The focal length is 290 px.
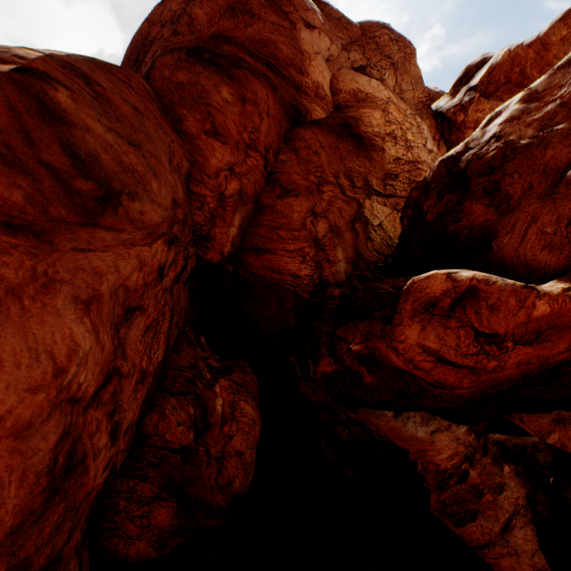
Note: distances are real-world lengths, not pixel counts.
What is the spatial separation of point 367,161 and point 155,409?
16.6 m

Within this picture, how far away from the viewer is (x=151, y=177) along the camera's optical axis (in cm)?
988

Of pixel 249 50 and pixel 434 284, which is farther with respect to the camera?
pixel 249 50

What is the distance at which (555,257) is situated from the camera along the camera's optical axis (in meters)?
6.92

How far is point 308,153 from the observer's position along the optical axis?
1519 cm

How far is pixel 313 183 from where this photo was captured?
15.0 m

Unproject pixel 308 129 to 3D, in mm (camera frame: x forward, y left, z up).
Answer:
(15273, -1217, 8329)

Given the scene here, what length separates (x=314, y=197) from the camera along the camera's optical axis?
14961mm

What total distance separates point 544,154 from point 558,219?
2.17 metres

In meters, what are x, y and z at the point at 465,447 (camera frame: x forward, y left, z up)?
(12.04, -7.58, -6.83)

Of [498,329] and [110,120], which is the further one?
[110,120]

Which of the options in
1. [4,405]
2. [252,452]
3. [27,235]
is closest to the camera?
[4,405]

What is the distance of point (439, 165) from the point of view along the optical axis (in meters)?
11.4

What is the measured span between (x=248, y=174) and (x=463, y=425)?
1559 cm

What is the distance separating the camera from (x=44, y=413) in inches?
260

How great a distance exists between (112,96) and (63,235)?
5720 millimetres

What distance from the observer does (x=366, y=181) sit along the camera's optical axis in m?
16.2

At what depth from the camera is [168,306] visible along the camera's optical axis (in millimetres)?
12086

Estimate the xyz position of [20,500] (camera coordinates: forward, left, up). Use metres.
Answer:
(6.18, 5.74, -4.64)

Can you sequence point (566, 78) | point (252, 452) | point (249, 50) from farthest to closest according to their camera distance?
1. point (249, 50)
2. point (252, 452)
3. point (566, 78)

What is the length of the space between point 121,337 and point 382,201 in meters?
15.2

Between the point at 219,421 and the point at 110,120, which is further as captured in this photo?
the point at 219,421

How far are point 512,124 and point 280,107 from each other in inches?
405
